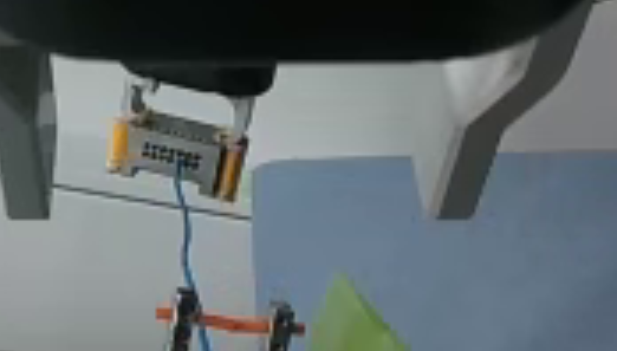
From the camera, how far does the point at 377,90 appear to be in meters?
1.301

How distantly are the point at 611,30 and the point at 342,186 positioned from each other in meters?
0.444

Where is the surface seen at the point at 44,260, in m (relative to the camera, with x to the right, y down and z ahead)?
(-0.275, 0.090, 1.104)

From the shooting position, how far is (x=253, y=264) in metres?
1.019

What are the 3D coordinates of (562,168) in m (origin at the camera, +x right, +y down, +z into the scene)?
(0.257, -0.008, 1.160)

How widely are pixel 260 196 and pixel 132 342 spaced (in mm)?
209

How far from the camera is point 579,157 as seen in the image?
3.854 ft

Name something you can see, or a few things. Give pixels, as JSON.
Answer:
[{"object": "orange band", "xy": [232, 320]}, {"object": "blue cable", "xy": [186, 232]}]

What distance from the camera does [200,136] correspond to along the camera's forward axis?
0.465 m

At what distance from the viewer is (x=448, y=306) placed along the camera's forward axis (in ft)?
3.245

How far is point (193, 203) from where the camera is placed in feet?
3.670

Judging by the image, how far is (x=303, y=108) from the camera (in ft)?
4.231

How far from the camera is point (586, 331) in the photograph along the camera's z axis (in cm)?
97.6
